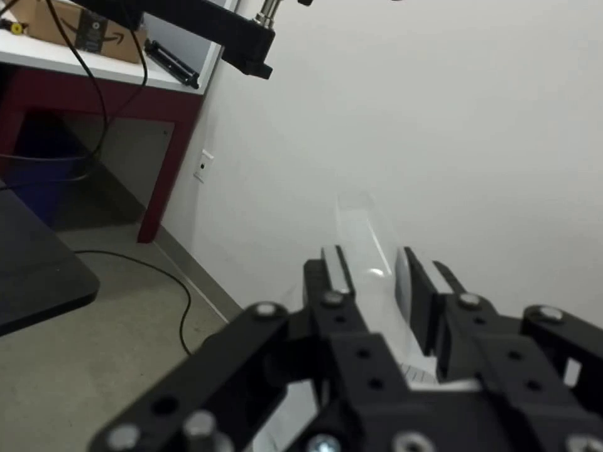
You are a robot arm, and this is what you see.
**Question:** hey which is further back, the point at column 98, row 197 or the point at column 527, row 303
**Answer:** Ranking the point at column 98, row 197 and the point at column 527, row 303 by depth, the farther comes out as the point at column 98, row 197.

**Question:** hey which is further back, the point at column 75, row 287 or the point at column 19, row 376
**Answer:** Ranking the point at column 75, row 287 and the point at column 19, row 376 by depth, the farther comes out as the point at column 19, row 376.

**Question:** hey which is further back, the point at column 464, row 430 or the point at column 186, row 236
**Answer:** Ranking the point at column 464, row 430 and the point at column 186, row 236 by depth, the farther comes out as the point at column 186, row 236.

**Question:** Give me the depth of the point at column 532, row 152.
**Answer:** From the look of it, the point at column 532, row 152 is 106.8 cm from the camera.

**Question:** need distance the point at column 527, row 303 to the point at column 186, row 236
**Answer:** Taking depth into account, the point at column 527, row 303 and the point at column 186, row 236 are 124.3 cm apart.

